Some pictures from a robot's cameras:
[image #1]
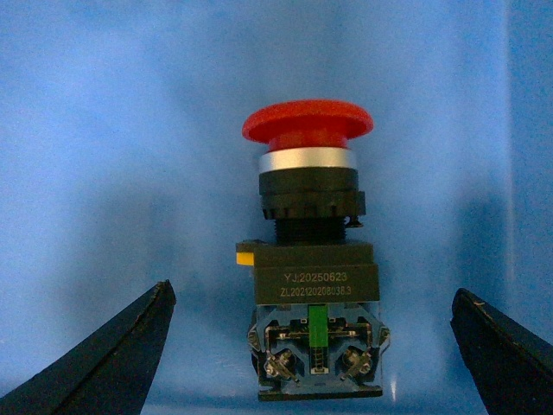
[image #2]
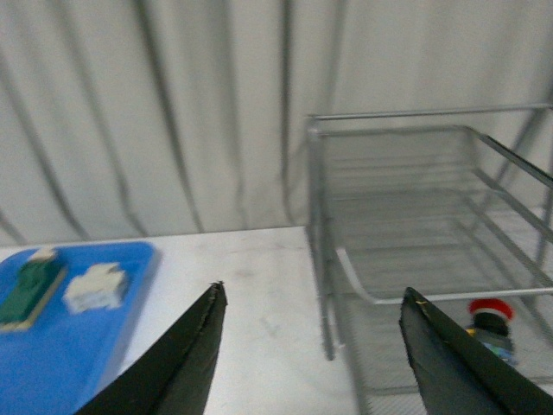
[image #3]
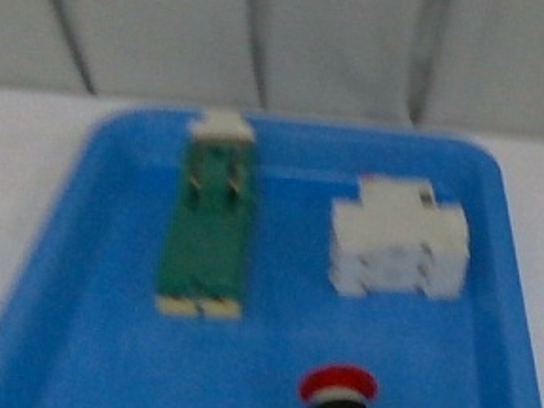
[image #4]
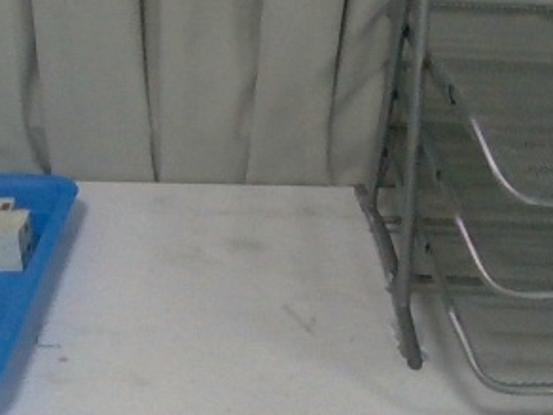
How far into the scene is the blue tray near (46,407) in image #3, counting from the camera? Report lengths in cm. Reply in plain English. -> The camera is 36.8 centimeters from the blue tray near (46,407) in image #3.
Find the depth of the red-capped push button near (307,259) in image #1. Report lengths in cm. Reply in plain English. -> Looks like 8.8 centimeters.
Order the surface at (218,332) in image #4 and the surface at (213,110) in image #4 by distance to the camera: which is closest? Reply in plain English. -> Closer: the surface at (218,332) in image #4
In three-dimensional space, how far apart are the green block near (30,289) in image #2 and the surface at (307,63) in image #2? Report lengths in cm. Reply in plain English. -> Looks like 52.6 centimeters.
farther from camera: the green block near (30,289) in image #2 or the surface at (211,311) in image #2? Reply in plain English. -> The green block near (30,289) in image #2, it's more distant.
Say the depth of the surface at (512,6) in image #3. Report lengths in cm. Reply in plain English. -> Its depth is about 49.5 centimeters.
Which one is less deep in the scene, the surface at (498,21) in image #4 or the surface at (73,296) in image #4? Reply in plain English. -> The surface at (73,296) in image #4 is closer to the camera.
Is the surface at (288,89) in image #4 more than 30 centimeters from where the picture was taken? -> Yes.
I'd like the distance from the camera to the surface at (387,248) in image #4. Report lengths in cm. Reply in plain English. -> 64.7 centimeters from the camera.
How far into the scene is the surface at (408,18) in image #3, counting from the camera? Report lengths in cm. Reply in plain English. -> Approximately 51.8 centimeters.
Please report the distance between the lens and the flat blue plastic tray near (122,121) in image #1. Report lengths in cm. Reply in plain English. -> Around 12.1 centimeters.
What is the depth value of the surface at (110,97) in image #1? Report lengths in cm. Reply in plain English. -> 12.2 centimeters from the camera.
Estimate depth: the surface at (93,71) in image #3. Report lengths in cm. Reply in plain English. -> Around 58.1 centimeters.
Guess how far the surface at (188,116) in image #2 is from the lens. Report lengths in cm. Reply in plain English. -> The surface at (188,116) in image #2 sits about 50.9 centimeters away.
